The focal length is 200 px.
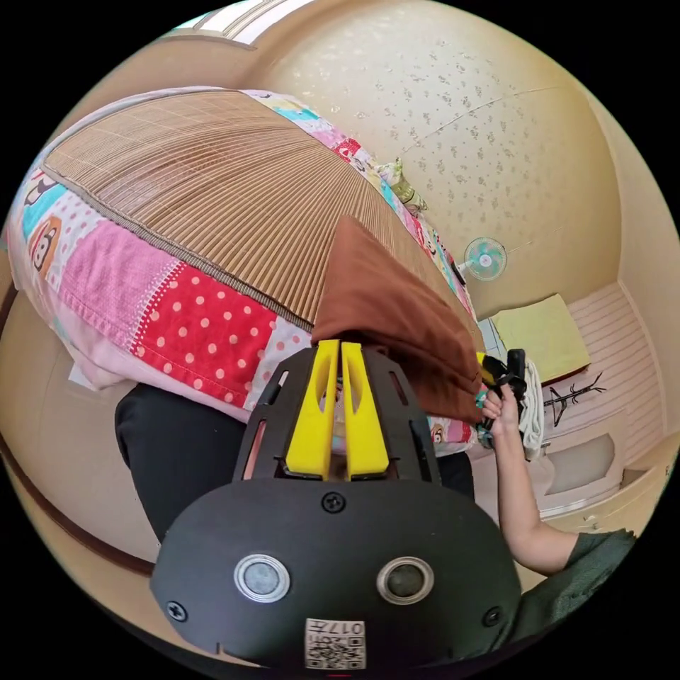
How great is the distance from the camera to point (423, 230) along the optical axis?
1.278 m

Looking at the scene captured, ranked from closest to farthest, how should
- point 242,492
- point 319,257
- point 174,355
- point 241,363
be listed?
point 242,492
point 174,355
point 241,363
point 319,257

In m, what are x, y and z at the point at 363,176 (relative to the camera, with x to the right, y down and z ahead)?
(0.103, -0.859, 0.785)

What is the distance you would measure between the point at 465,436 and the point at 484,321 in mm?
2581

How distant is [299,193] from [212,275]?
307mm

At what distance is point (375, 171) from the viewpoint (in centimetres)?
106.7

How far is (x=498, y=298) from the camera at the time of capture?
215.7cm

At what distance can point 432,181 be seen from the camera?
1.248m

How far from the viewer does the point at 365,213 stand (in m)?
0.560

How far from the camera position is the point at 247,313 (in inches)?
7.81

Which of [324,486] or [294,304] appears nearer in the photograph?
[324,486]

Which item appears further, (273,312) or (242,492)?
(273,312)

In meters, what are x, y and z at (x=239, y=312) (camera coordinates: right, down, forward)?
(-0.109, -0.037, 0.193)

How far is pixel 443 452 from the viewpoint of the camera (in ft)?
1.724

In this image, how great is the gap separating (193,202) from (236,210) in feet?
0.213

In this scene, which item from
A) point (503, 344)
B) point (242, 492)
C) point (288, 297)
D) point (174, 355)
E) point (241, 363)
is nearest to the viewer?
point (242, 492)

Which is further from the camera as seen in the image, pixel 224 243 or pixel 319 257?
pixel 319 257

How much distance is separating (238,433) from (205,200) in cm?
29.9

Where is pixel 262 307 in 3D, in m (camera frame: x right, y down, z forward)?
(-0.092, -0.046, 0.214)

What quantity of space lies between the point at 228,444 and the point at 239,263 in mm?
199

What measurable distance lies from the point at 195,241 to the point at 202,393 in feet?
0.551

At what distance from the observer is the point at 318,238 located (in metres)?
0.335

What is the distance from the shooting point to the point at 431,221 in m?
1.568
